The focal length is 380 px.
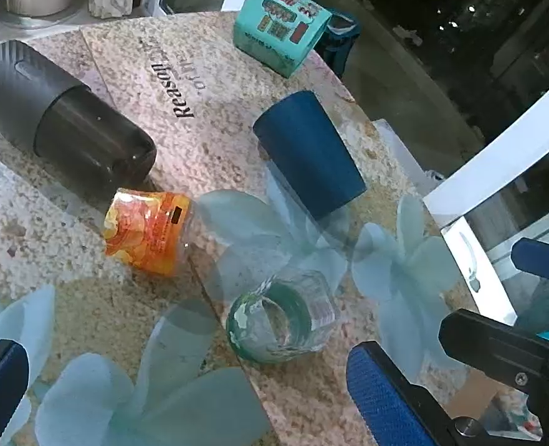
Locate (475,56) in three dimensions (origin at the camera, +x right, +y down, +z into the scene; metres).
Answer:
(1.379, -1.069, 2.111)

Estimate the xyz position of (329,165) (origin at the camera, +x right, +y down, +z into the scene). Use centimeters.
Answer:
(5.4, -5.5, 36.5)

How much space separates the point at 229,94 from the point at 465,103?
2.374m

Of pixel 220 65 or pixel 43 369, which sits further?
pixel 220 65

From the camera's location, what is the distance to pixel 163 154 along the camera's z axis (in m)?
0.361

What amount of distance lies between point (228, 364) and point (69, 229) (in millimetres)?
177

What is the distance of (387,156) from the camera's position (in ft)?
1.666

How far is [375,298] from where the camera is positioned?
0.393 m

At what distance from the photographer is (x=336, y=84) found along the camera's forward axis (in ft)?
1.758

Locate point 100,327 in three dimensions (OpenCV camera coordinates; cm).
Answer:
(-13.3, 8.3, 26.8)

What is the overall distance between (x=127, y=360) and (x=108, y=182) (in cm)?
14.0

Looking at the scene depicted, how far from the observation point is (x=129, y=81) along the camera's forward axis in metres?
0.385

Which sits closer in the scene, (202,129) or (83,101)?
(83,101)

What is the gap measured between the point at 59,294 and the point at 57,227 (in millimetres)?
60

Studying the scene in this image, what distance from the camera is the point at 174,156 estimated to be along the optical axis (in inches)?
14.36

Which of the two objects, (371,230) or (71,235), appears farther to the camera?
(371,230)

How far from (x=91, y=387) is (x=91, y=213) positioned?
149 millimetres

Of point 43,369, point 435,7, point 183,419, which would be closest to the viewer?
point 43,369

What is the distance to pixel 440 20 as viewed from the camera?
85.25 inches

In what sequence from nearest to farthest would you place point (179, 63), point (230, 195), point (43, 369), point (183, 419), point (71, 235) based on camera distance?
point (43, 369), point (183, 419), point (71, 235), point (230, 195), point (179, 63)

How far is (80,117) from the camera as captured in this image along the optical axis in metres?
0.262

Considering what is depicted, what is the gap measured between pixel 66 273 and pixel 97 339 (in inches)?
2.37

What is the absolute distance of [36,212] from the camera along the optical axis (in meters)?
0.282
